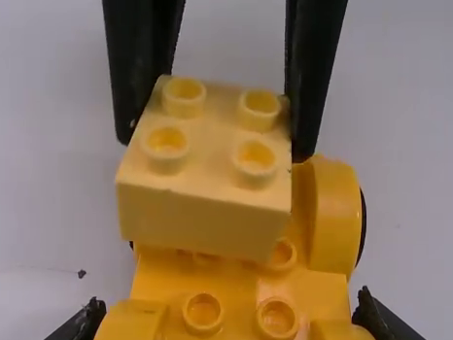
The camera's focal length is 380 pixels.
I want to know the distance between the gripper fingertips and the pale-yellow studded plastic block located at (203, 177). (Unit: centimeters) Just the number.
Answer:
4.2
